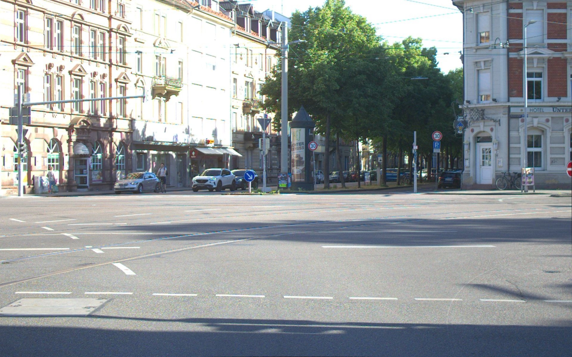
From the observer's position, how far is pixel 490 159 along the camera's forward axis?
59.2m

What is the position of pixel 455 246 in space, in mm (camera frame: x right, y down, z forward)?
(2890, 1209, 17261)

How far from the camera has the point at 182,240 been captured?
18.0 m

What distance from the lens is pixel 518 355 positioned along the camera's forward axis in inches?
316

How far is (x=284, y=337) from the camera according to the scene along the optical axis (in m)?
8.53

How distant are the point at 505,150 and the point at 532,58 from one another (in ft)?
17.6

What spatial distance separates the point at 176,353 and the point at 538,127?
52.2 m

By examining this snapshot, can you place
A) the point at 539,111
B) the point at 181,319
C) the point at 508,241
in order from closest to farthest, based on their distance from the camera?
the point at 181,319
the point at 508,241
the point at 539,111

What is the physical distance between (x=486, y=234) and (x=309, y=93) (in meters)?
49.1

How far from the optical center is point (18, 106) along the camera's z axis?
6027 cm

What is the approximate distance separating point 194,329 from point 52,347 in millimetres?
1423

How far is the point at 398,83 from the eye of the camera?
6873cm

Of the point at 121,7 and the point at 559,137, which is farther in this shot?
the point at 121,7

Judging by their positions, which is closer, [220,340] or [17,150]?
[220,340]

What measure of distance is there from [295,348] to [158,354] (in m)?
1.09

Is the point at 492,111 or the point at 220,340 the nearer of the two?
the point at 220,340

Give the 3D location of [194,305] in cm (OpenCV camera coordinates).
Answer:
(-90, 129, 1018)

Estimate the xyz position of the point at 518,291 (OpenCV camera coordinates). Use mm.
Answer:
(2697, 1339, 11731)

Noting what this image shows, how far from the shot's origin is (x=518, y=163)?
5744cm

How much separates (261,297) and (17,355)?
12.4 ft

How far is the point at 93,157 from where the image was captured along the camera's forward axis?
229 feet

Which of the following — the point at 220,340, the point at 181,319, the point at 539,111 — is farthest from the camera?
the point at 539,111

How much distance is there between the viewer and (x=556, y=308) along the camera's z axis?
10486 millimetres
